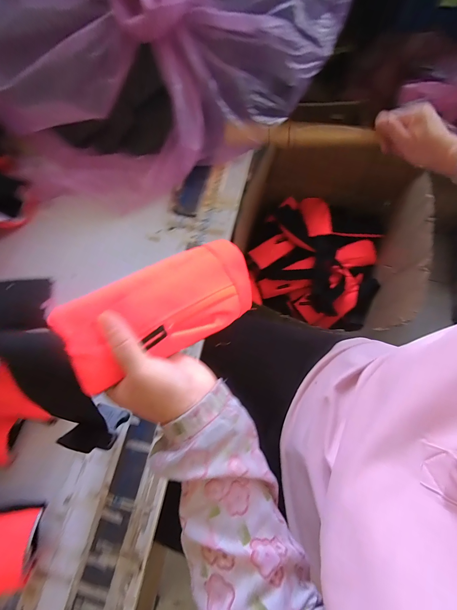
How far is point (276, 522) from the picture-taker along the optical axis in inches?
9.29

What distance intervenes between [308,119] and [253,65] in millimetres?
1004

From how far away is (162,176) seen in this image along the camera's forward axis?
0.48 metres

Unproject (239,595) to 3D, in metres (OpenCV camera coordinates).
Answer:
(0.008, 0.211, 0.197)

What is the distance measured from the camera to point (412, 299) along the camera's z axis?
701mm

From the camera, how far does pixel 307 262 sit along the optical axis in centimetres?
98.3

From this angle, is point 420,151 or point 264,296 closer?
point 420,151

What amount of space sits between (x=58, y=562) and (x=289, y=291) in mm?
889

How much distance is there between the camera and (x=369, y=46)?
43.38 inches

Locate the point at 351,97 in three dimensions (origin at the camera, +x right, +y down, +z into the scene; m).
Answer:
(0.558, -0.938, 1.226)

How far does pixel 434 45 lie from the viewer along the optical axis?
3.204ft

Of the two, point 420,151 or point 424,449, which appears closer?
point 424,449

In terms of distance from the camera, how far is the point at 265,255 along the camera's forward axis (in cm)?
102.7

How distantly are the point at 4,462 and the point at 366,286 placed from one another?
104.3 cm

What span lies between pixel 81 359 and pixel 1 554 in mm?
295

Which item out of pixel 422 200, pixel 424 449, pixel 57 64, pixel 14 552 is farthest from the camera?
pixel 422 200

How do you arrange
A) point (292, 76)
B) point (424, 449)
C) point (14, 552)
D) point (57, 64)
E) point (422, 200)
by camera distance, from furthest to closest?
1. point (422, 200)
2. point (292, 76)
3. point (57, 64)
4. point (14, 552)
5. point (424, 449)

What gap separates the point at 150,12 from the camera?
0.34 m

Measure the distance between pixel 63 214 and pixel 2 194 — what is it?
93mm

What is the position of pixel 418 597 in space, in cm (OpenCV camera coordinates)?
(10.3, 15.9, 14.7)

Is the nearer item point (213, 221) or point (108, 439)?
point (108, 439)

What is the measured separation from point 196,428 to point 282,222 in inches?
36.03

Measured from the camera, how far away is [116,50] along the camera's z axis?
0.39 meters
